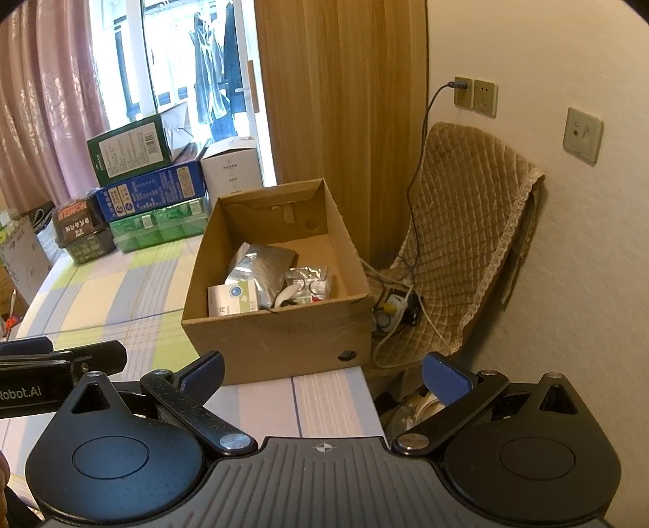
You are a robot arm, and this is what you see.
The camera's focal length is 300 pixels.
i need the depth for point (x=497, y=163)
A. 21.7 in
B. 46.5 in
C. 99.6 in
A
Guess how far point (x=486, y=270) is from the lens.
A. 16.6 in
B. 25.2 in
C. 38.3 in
B
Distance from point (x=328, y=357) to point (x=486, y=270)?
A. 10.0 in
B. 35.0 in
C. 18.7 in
C
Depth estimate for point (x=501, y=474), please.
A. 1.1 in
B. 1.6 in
B
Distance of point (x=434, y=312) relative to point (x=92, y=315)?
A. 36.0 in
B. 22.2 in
A
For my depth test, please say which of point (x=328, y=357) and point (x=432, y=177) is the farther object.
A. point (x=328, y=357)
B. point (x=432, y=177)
B
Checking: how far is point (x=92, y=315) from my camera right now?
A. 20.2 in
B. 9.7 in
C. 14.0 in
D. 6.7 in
A
